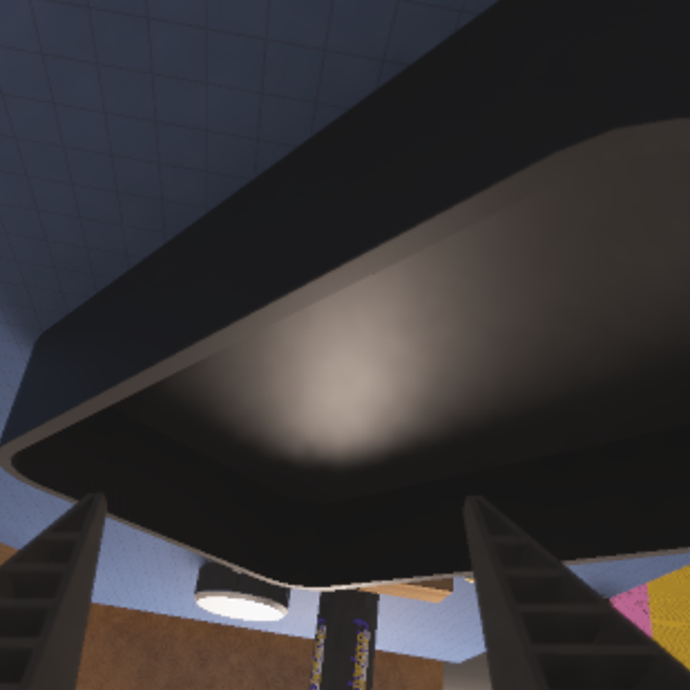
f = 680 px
quick q: the point at (x=41, y=525) under 40 cm from the cam? True or false?
false
Checking: how far is the bin at (x=514, y=331) from my camera right now? Measure in centimetres. A rough figure will do.
around 27 cm
Who is nearer to the camera, the point at (x=244, y=83) or the can at (x=342, y=671)?
the point at (x=244, y=83)
Which has the lower depth value, the point at (x=206, y=626) or the point at (x=260, y=184)?
the point at (x=260, y=184)
What distance is there between the bin at (x=514, y=331) and the can at (x=342, y=671)? Measure in centimetres. A rough figure will do.
around 38 cm
Which one's nearer, the point at (x=12, y=380) or the point at (x=32, y=407)?
the point at (x=32, y=407)
Please report the distance between the lens and the point at (x=432, y=278). Measure in centimetres. A rough figure will do.
around 25 cm
